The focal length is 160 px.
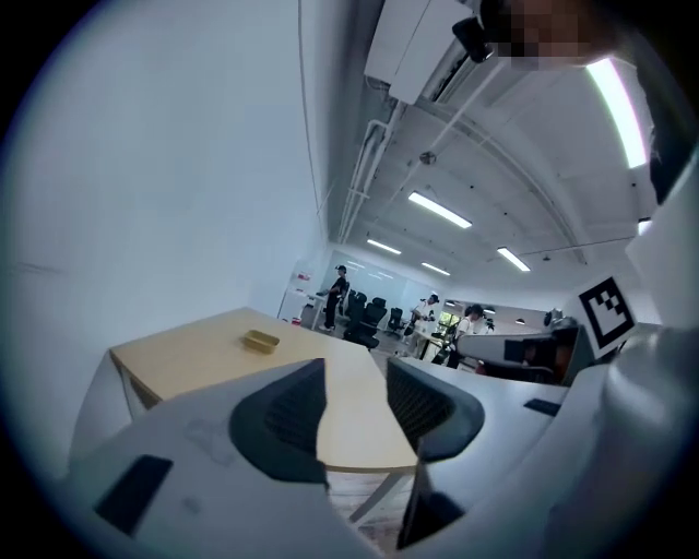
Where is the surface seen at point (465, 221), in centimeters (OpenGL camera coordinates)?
(180.4, 90.6, -218.4)

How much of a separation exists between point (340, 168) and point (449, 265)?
4470 mm

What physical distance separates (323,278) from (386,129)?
12.844 feet

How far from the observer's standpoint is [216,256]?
0.64 metres

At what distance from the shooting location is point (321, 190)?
6.683 feet

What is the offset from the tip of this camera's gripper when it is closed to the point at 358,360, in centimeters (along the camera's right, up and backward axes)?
(4.6, -44.6, -83.2)

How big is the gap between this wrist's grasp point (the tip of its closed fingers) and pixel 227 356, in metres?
0.65

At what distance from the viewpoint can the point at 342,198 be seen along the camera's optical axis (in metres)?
3.73

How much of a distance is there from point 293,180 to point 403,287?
173.95 inches

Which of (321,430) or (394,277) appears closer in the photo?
(321,430)

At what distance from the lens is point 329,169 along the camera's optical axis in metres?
1.93

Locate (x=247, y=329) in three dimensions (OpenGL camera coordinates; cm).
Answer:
(-55.3, -27.1, -78.7)

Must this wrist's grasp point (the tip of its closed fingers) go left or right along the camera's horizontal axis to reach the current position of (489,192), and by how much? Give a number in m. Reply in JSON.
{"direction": "right", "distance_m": 2.415}

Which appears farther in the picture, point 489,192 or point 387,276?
point 387,276

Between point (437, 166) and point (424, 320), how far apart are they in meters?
3.03

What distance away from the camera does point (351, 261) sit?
188.66 inches

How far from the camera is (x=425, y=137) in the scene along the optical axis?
174.8cm

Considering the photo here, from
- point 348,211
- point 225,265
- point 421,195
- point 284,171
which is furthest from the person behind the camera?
point 348,211

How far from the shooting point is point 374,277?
4821 mm

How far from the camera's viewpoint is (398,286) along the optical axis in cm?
485.9

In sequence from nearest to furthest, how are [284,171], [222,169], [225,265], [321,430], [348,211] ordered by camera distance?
[321,430]
[222,169]
[225,265]
[284,171]
[348,211]

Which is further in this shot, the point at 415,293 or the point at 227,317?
the point at 415,293

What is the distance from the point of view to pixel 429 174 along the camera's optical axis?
2.45 m

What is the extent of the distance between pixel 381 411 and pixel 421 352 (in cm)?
341.4

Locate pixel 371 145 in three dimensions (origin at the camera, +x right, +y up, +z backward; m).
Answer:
(0.236, 1.442, -1.486)

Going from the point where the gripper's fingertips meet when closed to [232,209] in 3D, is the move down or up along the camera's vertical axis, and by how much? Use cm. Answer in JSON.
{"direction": "up", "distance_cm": 37.1}

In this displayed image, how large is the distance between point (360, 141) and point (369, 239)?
9.410ft
